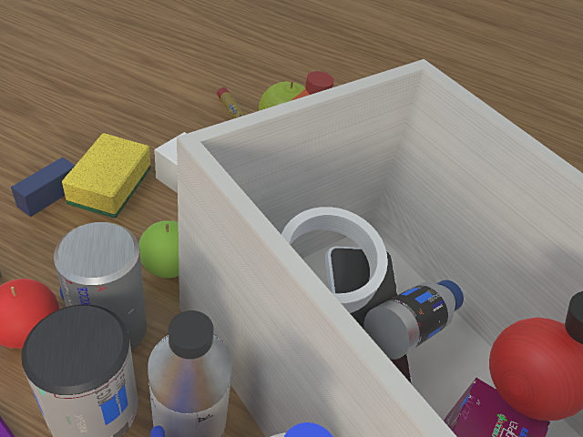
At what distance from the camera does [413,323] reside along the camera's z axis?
450 millimetres

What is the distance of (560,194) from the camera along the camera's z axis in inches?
17.89

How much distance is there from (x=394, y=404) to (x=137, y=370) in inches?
11.75

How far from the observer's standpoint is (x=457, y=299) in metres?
0.512

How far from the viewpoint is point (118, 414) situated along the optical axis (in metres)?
0.443

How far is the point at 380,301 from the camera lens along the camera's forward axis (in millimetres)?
498

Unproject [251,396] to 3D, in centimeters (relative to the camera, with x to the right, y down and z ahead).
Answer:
(-3.4, 15.2, 48.3)

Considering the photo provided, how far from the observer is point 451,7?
1.131 metres

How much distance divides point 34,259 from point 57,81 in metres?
0.322

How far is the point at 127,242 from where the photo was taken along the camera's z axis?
1.518ft

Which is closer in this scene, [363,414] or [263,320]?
[363,414]

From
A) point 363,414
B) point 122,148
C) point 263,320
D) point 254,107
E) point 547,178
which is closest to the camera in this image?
point 363,414

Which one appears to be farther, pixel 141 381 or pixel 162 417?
pixel 141 381

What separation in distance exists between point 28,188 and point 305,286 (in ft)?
1.334

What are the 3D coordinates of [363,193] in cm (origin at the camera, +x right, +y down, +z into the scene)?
(7.8, -2.7, 61.5)

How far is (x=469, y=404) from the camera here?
449mm

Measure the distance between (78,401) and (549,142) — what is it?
2.458ft
